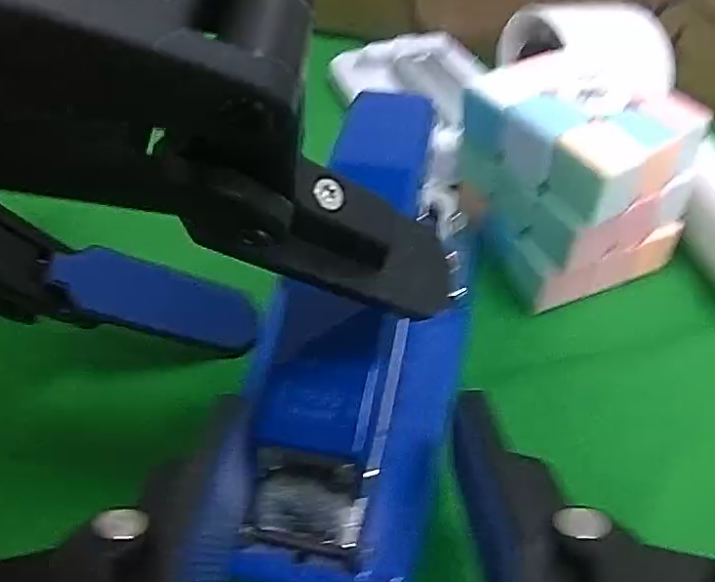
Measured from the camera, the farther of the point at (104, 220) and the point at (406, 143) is the point at (104, 220).
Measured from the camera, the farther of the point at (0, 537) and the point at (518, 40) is the point at (518, 40).
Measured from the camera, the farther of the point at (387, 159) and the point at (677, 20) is the point at (677, 20).
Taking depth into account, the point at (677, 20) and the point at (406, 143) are 15 cm apart.
